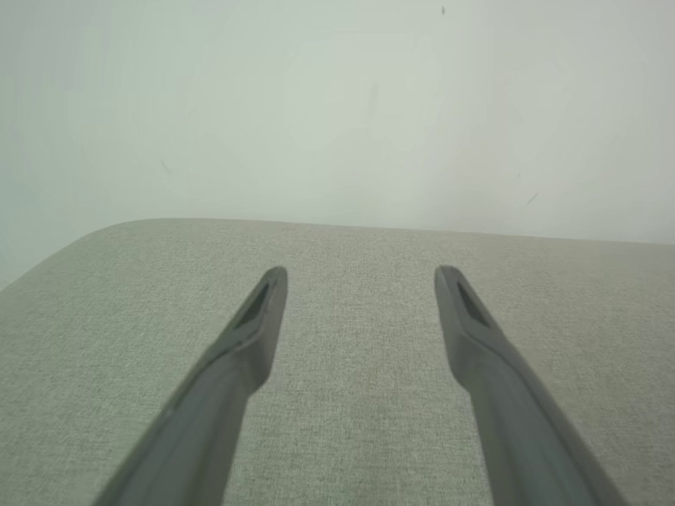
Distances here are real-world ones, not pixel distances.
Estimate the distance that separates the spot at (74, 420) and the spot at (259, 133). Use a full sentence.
The spot at (74, 420) and the spot at (259, 133) are 461 millimeters apart.
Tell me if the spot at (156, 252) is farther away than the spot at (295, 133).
nope
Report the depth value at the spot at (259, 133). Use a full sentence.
The camera sees the spot at (259, 133) at a depth of 575 millimeters.
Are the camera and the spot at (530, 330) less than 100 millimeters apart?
nope
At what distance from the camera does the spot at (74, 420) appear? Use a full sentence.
The spot at (74, 420) lies at roughly 210 millimeters from the camera.
